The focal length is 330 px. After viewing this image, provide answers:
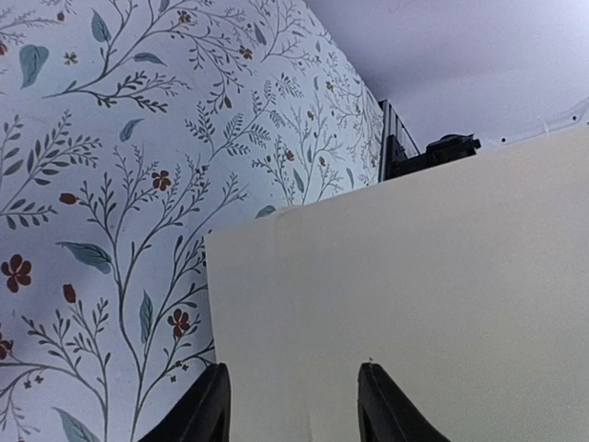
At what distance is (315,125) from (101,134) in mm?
249

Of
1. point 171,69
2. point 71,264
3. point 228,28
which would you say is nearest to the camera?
point 71,264

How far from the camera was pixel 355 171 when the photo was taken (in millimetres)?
409

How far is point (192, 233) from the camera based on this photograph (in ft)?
0.661

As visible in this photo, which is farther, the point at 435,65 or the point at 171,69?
the point at 435,65

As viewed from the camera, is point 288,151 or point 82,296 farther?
point 288,151

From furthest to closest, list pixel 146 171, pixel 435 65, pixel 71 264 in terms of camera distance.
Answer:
1. pixel 435 65
2. pixel 146 171
3. pixel 71 264

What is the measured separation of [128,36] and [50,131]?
3.99 inches

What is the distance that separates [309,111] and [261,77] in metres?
0.076

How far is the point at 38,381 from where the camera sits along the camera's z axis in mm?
106

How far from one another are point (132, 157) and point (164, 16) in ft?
0.457

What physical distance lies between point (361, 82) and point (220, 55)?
0.346 m

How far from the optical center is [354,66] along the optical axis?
583mm

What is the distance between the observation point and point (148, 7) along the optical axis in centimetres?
20.9

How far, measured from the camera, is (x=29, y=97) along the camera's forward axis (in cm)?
13.0

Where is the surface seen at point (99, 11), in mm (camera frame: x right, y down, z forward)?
(-142, -151, 172)

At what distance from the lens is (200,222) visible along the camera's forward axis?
208 millimetres

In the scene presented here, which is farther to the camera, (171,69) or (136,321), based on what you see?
(171,69)

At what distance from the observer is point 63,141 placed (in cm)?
14.5

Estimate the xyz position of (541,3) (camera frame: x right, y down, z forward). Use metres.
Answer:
(0.449, -0.390, 0.374)

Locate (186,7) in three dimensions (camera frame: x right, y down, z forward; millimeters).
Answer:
(-100, -196, 243)

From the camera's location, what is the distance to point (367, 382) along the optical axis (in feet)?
0.277

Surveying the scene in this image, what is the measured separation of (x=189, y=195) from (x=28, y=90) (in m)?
0.124
